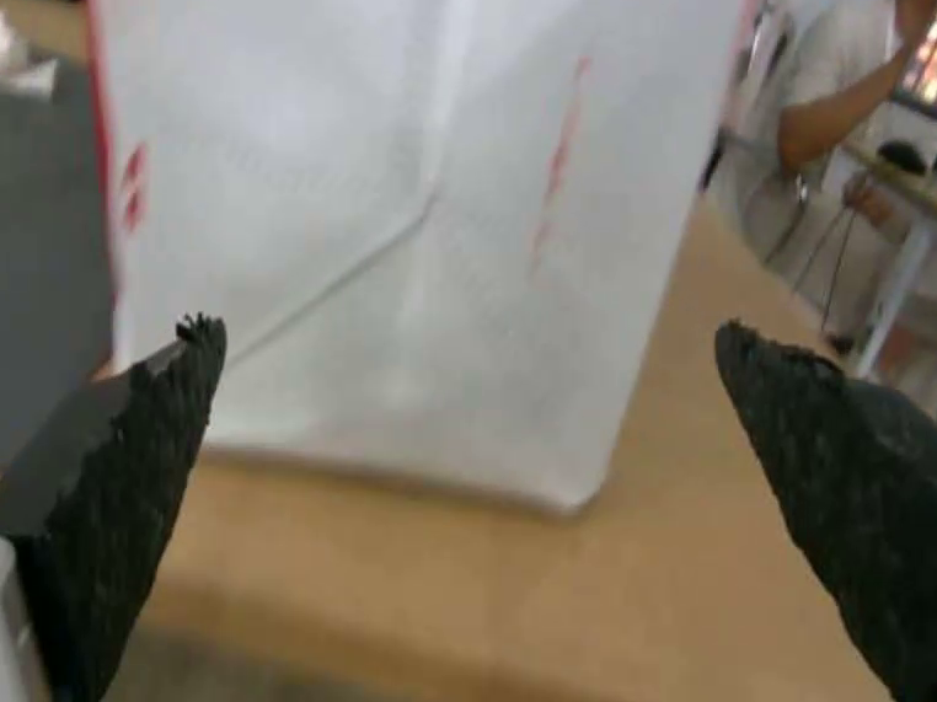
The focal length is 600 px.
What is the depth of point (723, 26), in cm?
19.8
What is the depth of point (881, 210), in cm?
147.3
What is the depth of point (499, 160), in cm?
20.2
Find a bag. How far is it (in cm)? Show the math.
Pixel: (408, 127)
Edges: (108, 204), (690, 204)
Size in pixels = 690 − 108 = 582 px
Real size ≈ 21.1 cm
Distance from the camera = focal length × real size ÷ size in pixels = 600 × 21.1 ÷ 582 = 21.8 cm
